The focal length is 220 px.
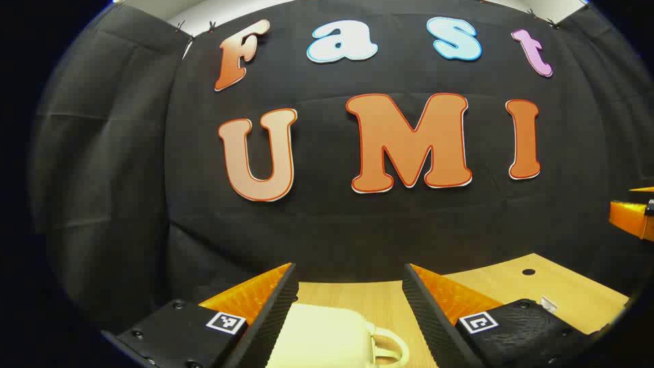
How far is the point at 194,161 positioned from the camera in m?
0.741

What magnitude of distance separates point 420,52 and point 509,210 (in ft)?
2.272

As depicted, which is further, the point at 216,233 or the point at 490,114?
the point at 216,233

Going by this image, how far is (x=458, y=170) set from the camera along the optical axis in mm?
575

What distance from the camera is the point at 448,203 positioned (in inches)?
23.40

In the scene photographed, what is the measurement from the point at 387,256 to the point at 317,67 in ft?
2.450

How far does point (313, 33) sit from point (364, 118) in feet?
1.361

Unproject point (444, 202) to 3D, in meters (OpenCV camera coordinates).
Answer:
(0.359, 0.068, 0.597)

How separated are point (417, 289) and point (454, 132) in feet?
2.033

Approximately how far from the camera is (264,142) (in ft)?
2.221

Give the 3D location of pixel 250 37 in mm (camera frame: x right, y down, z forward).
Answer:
(-314, -631, 614)

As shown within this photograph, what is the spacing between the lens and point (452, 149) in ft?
1.873

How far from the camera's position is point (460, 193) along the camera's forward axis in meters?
0.584

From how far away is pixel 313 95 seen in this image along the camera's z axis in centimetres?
62.1

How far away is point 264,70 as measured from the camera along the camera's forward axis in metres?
0.630
